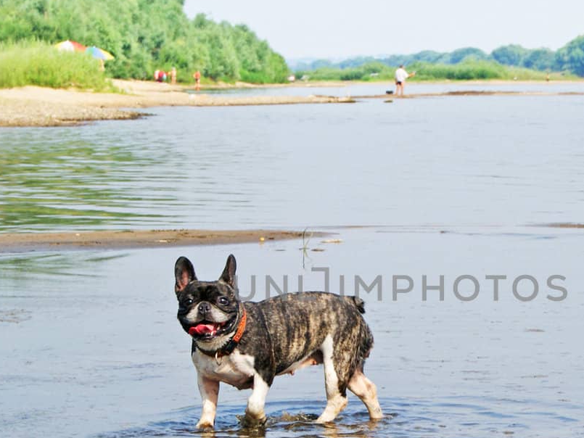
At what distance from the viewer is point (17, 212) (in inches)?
993

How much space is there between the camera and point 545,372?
12203mm

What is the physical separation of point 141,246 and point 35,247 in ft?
5.00

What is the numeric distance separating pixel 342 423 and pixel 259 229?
12.3 metres

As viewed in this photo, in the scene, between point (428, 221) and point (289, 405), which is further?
point (428, 221)

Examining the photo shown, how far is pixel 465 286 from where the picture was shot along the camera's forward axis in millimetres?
17364

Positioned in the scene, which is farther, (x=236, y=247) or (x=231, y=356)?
(x=236, y=247)

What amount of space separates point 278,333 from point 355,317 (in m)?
0.82

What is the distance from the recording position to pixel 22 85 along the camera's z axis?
243ft

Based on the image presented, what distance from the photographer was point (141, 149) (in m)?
44.1

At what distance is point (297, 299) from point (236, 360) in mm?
880

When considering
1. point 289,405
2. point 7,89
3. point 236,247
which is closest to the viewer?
point 289,405

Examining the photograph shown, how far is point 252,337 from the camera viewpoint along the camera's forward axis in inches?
383

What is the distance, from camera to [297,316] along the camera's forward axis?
10.3m

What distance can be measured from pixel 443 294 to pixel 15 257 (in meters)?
6.43

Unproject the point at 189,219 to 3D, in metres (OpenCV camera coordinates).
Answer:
(-1.78, 0.01, 24.51)

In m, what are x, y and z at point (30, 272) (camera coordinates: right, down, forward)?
(-3.39, 0.70, 18.36)

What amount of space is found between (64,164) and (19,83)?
37.9 m

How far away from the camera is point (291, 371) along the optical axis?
34.5 feet

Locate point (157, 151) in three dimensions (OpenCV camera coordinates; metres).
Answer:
(-4.09, -2.04, 43.05)

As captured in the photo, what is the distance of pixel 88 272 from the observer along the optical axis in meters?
18.4

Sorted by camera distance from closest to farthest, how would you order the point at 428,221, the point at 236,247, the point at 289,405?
the point at 289,405, the point at 236,247, the point at 428,221

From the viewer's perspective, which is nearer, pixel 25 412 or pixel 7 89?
pixel 25 412
